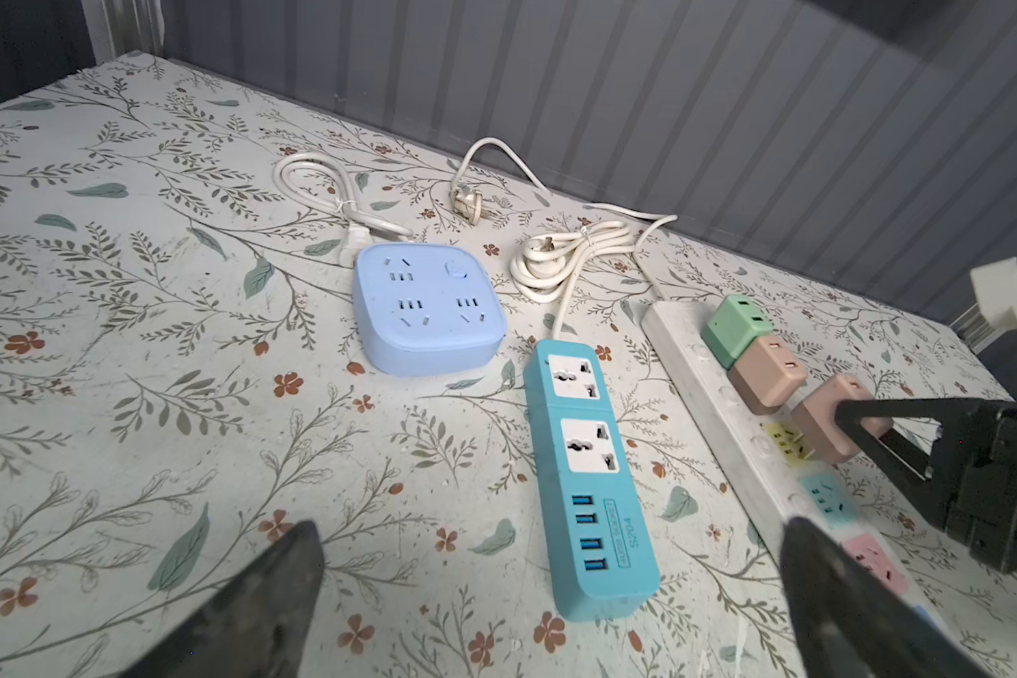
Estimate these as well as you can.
Input: If this photo were rotated 180 degrees, which would then sit nearer the top edge, the white power strip @ [784, 486] or the green seated plug? Format: JSON
Output: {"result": "the white power strip"}
Input: If you crop this photo from the top edge downward, is the green seated plug the last of the two to be cut away, compared with the white power strip @ [784, 486]? Format: JSON
Output: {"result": "no"}
Input: If you nudge a selection box from the white power strip @ [784, 486] to the teal power strip @ [597, 537] on this image using arrow keys, do you press left or right? Format: JSON
Output: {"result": "left"}
Input: Imagine a barrier running down the right edge of the frame. Which would be nearer to it sideways, the teal power strip @ [597, 537] or the white power strip @ [784, 486]? Format: JSON
Output: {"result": "the white power strip"}
Input: For a time-of-flight sensor at the lens, would the teal power strip @ [597, 537] or the green seated plug return its echo later? Answer the teal power strip @ [597, 537] or the green seated plug. Format: JSON
Output: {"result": "the green seated plug"}
